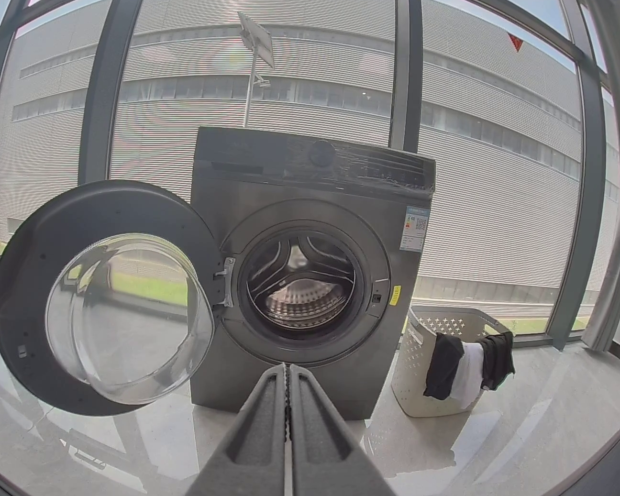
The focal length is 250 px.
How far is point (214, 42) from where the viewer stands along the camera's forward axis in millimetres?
931

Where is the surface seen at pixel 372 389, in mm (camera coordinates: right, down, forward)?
(198, 433, 701)

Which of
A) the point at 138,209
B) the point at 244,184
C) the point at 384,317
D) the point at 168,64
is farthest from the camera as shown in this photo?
the point at 168,64

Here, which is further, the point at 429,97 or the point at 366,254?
the point at 429,97

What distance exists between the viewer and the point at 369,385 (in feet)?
2.277

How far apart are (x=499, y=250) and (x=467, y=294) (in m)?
0.301

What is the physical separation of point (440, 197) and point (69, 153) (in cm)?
201.7

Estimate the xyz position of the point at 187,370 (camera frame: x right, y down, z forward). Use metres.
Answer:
(-0.234, 0.244, 0.420)

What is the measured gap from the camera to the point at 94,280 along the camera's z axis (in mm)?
291

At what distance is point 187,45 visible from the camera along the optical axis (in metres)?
0.924

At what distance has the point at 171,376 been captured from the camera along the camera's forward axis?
0.404 meters

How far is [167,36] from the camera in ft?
2.956

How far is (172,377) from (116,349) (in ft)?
0.423

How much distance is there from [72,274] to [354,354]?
0.664 meters

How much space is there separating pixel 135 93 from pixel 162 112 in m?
0.224

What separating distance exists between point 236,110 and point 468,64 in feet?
3.925

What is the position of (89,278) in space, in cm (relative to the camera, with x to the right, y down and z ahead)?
(-32.4, 4.9, 28.3)

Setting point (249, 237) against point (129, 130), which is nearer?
point (249, 237)

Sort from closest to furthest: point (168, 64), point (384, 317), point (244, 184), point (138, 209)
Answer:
point (138, 209), point (244, 184), point (384, 317), point (168, 64)

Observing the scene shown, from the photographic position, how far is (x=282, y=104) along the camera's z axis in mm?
1017

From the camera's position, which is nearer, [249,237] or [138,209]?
[138,209]

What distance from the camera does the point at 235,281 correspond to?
0.590 meters

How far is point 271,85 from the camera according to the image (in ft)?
3.268
